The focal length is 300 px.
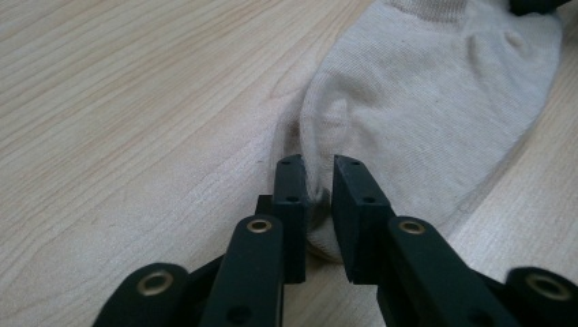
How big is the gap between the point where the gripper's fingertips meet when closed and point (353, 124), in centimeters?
2.8

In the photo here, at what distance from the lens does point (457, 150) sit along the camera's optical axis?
0.113m

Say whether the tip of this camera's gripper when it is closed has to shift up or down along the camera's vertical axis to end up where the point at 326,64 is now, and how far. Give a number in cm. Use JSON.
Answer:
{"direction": "up", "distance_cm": 5.0}

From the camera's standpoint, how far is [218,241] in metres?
0.111

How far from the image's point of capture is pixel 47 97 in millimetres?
136

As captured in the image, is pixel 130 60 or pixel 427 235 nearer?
pixel 427 235

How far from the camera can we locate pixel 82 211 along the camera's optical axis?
114 mm

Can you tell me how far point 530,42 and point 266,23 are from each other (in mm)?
140

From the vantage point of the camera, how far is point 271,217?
71 millimetres

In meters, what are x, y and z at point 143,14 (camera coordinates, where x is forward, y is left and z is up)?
(0.160, 0.079, 0.082)

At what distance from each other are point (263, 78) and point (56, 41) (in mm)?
109

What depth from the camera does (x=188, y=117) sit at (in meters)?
0.133

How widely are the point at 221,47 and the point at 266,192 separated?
8.3cm

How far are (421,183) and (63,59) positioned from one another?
174mm

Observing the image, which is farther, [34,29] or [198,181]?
[34,29]

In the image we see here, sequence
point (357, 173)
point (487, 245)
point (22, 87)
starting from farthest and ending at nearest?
point (22, 87), point (487, 245), point (357, 173)

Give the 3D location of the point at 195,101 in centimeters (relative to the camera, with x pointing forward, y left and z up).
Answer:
(13.7, 4.3, 2.9)

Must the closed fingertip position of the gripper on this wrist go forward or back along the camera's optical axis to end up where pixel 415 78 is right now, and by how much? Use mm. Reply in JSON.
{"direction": "forward", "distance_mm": 20}

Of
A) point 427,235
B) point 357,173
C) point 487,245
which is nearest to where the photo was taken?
point 427,235

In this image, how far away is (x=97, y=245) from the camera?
0.109m

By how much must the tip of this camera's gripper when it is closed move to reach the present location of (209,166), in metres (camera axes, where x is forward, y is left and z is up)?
(0.010, 0.043, 0.006)

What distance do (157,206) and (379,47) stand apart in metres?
0.117

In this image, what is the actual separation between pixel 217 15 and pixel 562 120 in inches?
7.12

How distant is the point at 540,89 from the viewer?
137mm

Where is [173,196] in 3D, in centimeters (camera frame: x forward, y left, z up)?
(11.8, 4.6, -1.3)

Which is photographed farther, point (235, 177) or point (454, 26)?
point (454, 26)

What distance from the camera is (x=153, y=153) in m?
0.126
